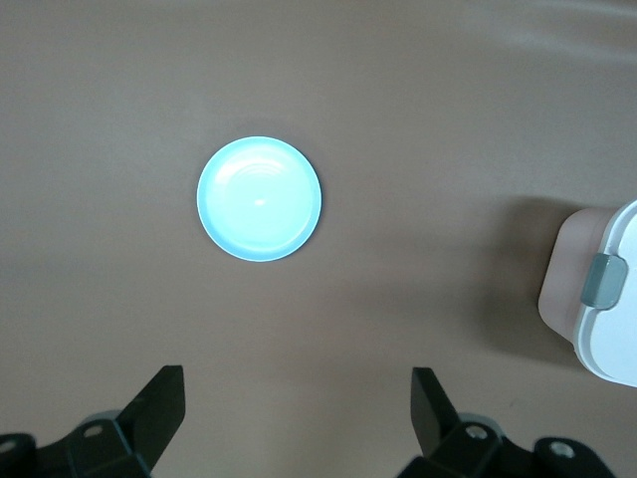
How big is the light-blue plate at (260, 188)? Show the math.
True span ~ 18.6 cm
Edge pixels: (259, 136), (259, 261)
Apparent span = 261 - 136 = 125 px
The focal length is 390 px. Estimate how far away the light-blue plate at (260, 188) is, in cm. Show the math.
Depth = focal length * true span / apparent span = 390 * 18.6 / 125 = 58.0 cm
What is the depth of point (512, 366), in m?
0.63
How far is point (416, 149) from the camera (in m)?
0.58
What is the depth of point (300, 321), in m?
0.62
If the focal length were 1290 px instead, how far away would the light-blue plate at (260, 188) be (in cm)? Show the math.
Depth = focal length * true span / apparent span = 1290 * 18.6 / 125 = 192.0 cm
